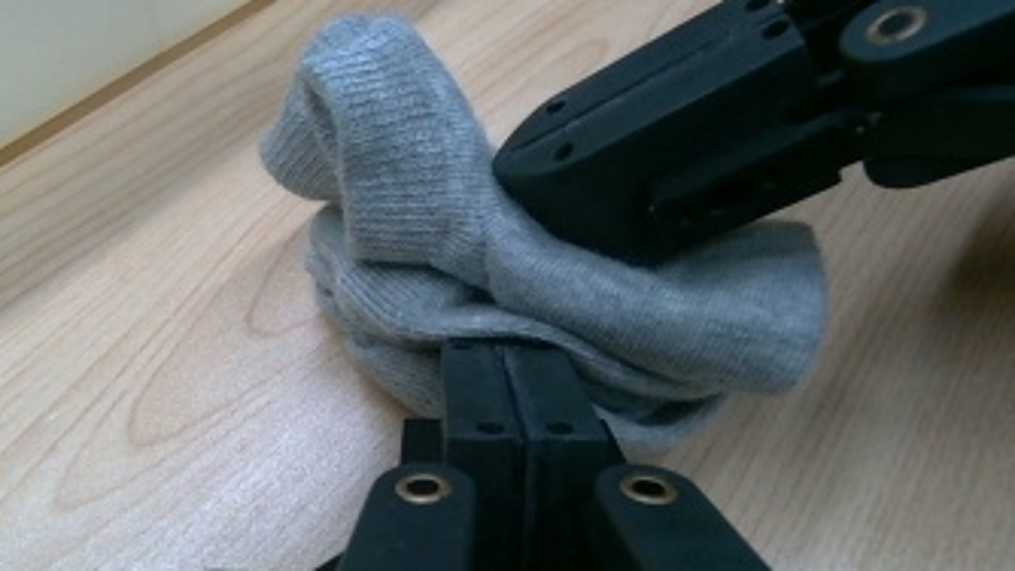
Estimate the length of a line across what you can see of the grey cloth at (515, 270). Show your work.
Real span ≈ 7.8 cm
Endpoints: (265, 142), (746, 390)
Apparent span = sqrt((746 - 265)^2 + (390 - 142)^2) = 541 px
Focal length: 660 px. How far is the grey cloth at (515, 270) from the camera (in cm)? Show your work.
Depth = focal length * real span / apparent span = 660 * 7.8 / 541 = 9.5 cm
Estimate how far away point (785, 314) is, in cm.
8.0
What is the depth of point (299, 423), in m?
0.117
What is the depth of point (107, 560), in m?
0.104
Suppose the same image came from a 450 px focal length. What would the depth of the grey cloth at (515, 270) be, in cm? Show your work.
Depth = focal length * real span / apparent span = 450 * 7.8 / 541 = 6.5 cm
